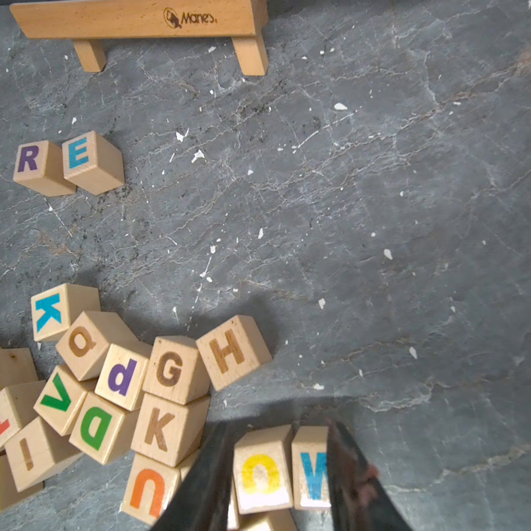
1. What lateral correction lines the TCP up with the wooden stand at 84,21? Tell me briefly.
14.2 centimeters to the left or so.
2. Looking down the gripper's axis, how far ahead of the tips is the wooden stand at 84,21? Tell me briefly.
About 19.5 centimeters, forward only.
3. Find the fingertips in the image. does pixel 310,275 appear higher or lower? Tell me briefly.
In the image, pixel 310,275 appears higher than the fingertips.
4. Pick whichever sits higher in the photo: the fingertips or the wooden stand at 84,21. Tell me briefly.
In the photo, the wooden stand at 84,21 appears higher than the fingertips.
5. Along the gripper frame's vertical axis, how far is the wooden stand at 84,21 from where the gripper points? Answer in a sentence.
Jog 13.9 centimeters up.
